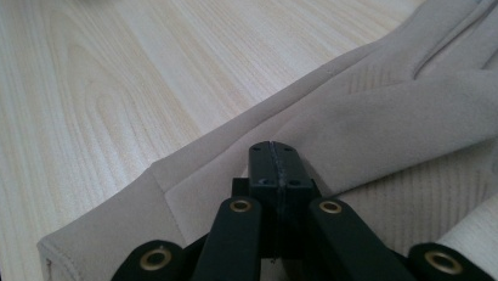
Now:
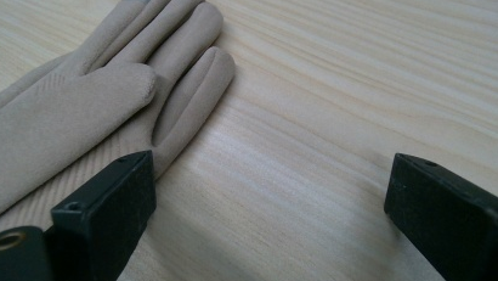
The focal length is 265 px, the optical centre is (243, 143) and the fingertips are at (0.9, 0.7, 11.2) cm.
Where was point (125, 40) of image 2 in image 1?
[448, 42]
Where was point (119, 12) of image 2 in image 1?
[451, 11]
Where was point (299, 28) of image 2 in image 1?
out of view
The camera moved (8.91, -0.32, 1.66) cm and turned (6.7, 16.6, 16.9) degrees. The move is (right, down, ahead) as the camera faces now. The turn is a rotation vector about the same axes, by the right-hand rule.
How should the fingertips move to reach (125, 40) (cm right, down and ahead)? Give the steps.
Match in image 1: (448, 42)
Lens distortion: small
Without the rotation = (448, 42) rotated by (-6.7, -16.6, -16.9) degrees = (315, 52)
Disparity in x = 315 - 125 = 190 px
Pixels from centre = 315 - 243 = 72 px
Depth = (focal length · move right - pixels from centre · move ahead) / disparity = (265 · 8.91 - 72 · 1.66) / 190 = (2361.15 - 119.52) / 190 = 2241.63 / 190 = 11.8 cm
Right of the camera = (x - centre x) · depth / focal length = (125 - 243) · 11.8 / 265 = -5.3 cm
Down from the camera = (y - centre y) · depth / focal length = (40 - 143) · 11.8 / 265 = -4.6 cm
Offset = (right, down, depth) - fingertips = (-5.3, -4.6, 11.8) - (0.9, 0.7, 11.2) = (-6.2, -5.3, 0.6) cm
If I closed now, would that point be between the fingertips? no
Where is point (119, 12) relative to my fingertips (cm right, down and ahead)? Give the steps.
Match in image 1: (451, 11)
Lens distortion: small
Without the rotation = (451, 11) rotated by (-6.7, -16.6, -16.9) degrees = (309, 28)
Disparity in x = 309 - 119 = 190 px
Pixels from centre = 309 - 243 = 66 px
Depth = (focal length · move right - pixels from centre · move ahead) / disparity = (265 · 8.91 - 66 · 1.66) / 190 = (2361.15 - 109.56) / 190 = 2251.59 / 190 = 11.9 cm
Right of the camera = (x - centre x) · depth / focal length = (119 - 243) · 11.9 / 265 = -5.6 cm
Down from the camera = (y - centre y) · depth / focal length = (12 - 143) · 11.9 / 265 = -5.9 cm
Offset = (right, down, depth) - fingertips = (-5.6, -5.9, 11.9) - (0.9, 0.7, 11.2) = (-6.5, -6.6, 0.7) cm
If I closed now, would that point be between the fingertips? no
